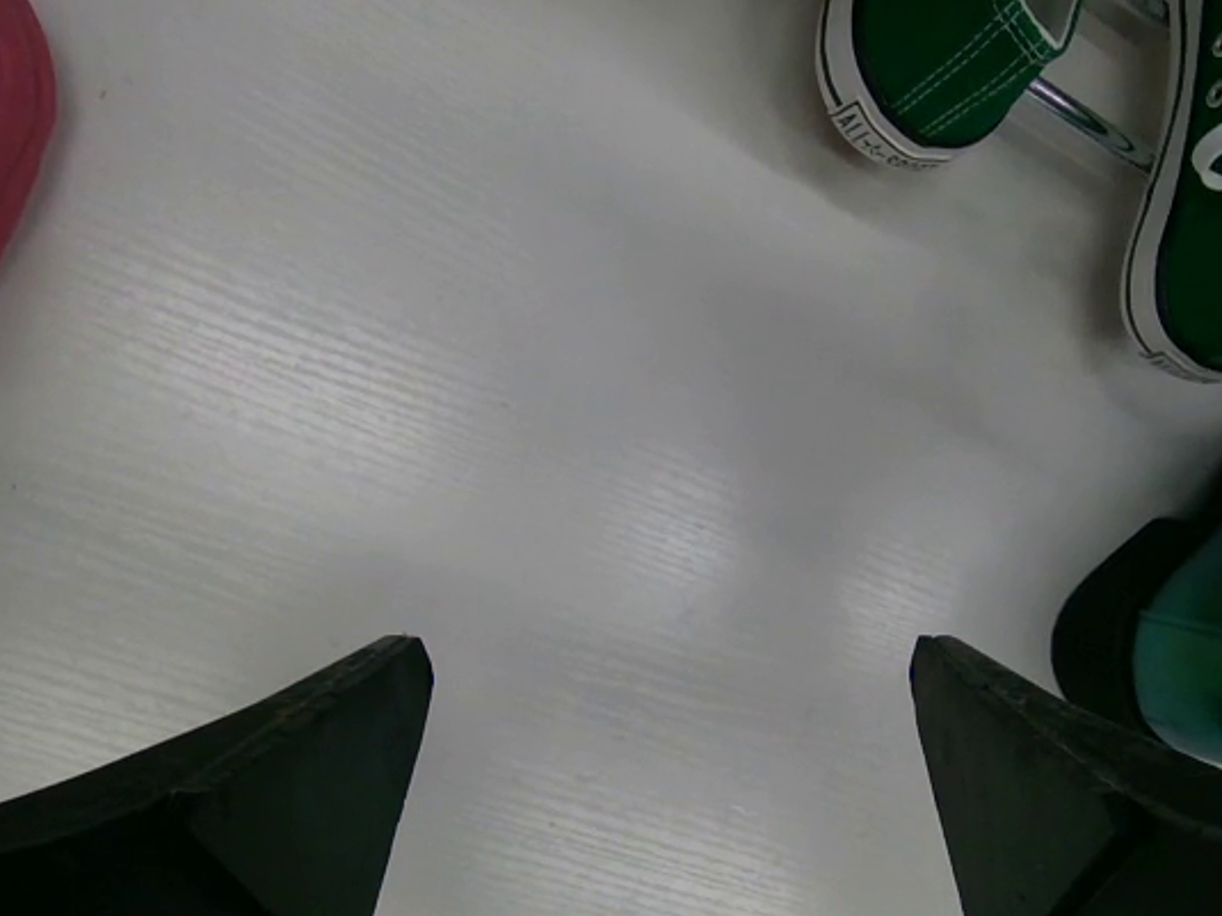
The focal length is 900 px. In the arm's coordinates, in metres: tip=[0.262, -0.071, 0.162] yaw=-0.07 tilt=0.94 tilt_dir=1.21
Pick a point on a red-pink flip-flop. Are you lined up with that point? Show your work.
Red-pink flip-flop: at (7, 58)
Where the gripper would land if lowered straight down: (516, 603)
Gap right in the image ≈ -0.128 m
Gap up in the image ≈ 0.140 m
Image right, in the arm's axes = (cos(yaw), sin(yaw)) = (cos(-0.07), sin(-0.07)) = (0.998, -0.070)
Image up, in the arm's axes = (-sin(yaw), cos(yaw)) = (0.070, 0.998)
Move = gap right * image right + gap up * image up = -0.128 * (0.998, -0.070) + 0.140 * (0.070, 0.998) = (-0.118, 0.149) m
Goal = tip + move = (0.262, -0.071) + (-0.118, 0.149) = (0.144, 0.078) m
Length of the move = sqrt((-0.118)^2 + 0.149^2) = 0.190 m
Lined up (within 0.02 m)? 0.190 >= 0.02, so no
